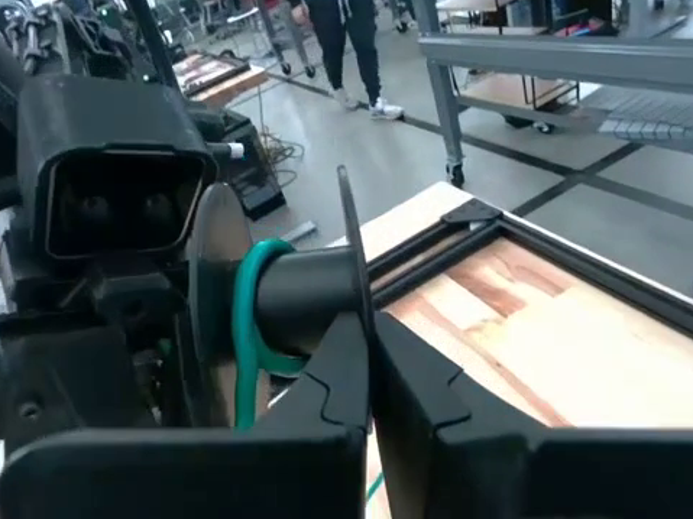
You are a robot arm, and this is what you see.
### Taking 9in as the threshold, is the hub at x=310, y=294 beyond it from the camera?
No.

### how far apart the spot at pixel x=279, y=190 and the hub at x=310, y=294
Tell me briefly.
Roughly 101.9in.

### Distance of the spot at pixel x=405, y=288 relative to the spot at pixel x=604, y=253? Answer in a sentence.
It's about 51.7in.

